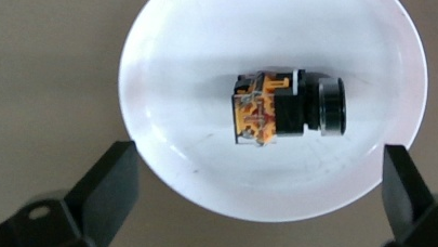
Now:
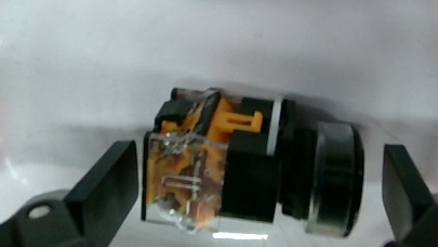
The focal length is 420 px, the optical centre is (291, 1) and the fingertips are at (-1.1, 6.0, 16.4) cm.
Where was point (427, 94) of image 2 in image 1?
[377, 53]
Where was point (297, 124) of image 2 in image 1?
[307, 79]
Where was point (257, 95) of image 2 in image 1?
[284, 71]
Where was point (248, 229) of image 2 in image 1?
[291, 140]
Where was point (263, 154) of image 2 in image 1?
[292, 95]
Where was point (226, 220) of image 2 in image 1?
[279, 136]
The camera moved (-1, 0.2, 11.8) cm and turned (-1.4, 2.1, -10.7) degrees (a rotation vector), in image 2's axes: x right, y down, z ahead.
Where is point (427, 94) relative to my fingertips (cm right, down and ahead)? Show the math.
Match in image 1: (377, 53)
Lens distortion: small
Corrected for the turn = (377, 53) rotated by (1.4, -2.1, 10.7) degrees = (351, 56)
Disparity in x = 351 − 427 = -76 px
Pixels from centre = 351 − 291 = 60 px
Depth = (focal length × move right − pixels from centre × move ahead) ÷ disparity = (420 × (-1) − 60 × 11.8) ÷ (-76) = (-420 − 708) ÷ (-76) = -1128 ÷ (-76) = 14.8 cm
Right of the camera = (x − centre x) × depth ÷ focal length = (427 − 291) × 14.8 ÷ 420 = 4.8 cm
Down from the camera = (y − centre y) × depth ÷ focal length = (94 − 1) × 14.8 ÷ 420 = 3.3 cm
Offset = (right, down, depth) − fingertips = (4.8, 3.3, 14.8) − (-1.1, 6.0, 16.4) = (5.9, -2.7, -1.6) cm
Between the fingers? no
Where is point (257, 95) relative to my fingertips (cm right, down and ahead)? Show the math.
Match in image 1: (284, 71)
Lens distortion: small
Corrected for the turn = (284, 71) rotated by (1.4, -2.1, 10.7) degrees = (257, 57)
Disparity in y = 57 − 95 = -38 px
Pixels from centre = 57 − 1 = 56 px
Depth = (focal length × move down − pixels from centre × move ahead) ÷ disparity = (420 × 0.2 − 56 × 11.8) ÷ (-38) = (84 − 660.8) ÷ (-38) = -576.8 ÷ (-38) = 15.2 cm
Right of the camera = (x − centre x) × depth ÷ focal length = (257 − 291) × 15.2 ÷ 420 = -1.2 cm
Down from the camera = (y − centre y) × depth ÷ focal length = (95 − 1) × 15.2 ÷ 420 = 3.4 cm
Offset = (right, down, depth) − fingertips = (-1.2, 3.4, 15.2) − (-1.1, 6.0, 16.4) = (-0.1, -2.6, -1.2) cm
Between the fingers? no
